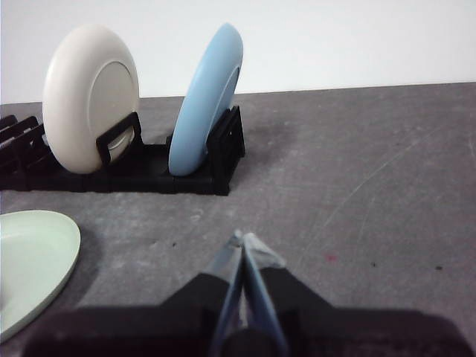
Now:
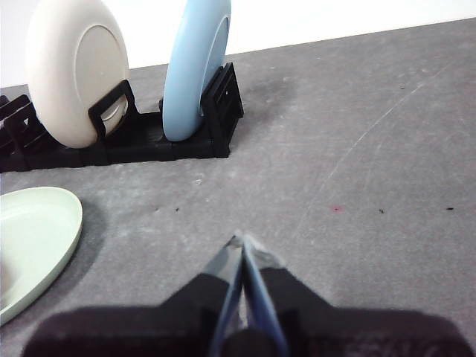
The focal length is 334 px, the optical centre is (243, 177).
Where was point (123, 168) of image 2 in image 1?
[123, 197]
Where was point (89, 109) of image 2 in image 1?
[97, 138]
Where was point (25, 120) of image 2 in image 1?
[31, 142]
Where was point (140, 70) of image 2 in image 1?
[148, 100]
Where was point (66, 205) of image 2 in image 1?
[64, 231]
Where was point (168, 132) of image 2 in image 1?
[173, 167]
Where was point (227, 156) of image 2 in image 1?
[226, 194]
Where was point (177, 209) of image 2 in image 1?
[174, 244]
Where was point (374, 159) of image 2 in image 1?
[368, 211]
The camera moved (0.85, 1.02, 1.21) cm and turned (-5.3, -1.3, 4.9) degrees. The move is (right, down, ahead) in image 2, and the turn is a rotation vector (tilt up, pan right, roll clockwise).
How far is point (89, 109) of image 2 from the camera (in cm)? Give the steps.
Match in image 1: (97, 138)
Lens distortion: small
Corrected for the turn = (97, 138) rotated by (5.3, 1.3, -4.9) degrees = (100, 119)
Shift in x = 100 - 89 = 11 px
Pixels from centre = 100 - 243 = -143 px
Depth = (focal length · move right - pixels from centre · move ahead) / shift = (334 · 0.85 - (-143) · 1.21) / 11 = (283.9 - (-173.03)) / 11 = 456.93 / 11 = 41.5 cm
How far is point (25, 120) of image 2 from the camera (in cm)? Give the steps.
Match in image 1: (31, 142)
Lens distortion: small
Corrected for the turn = (31, 142) rotated by (5.3, 1.3, -4.9) degrees = (36, 129)
Shift in x = 36 - 25 = 11 px
Pixels from centre = 36 - 243 = -207 px
Depth = (focal length · move right - pixels from centre · move ahead) / shift = (334 · 0.85 - (-207) · 1.21) / 11 = (283.9 - (-250.47)) / 11 = 534.37 / 11 = 48.6 cm
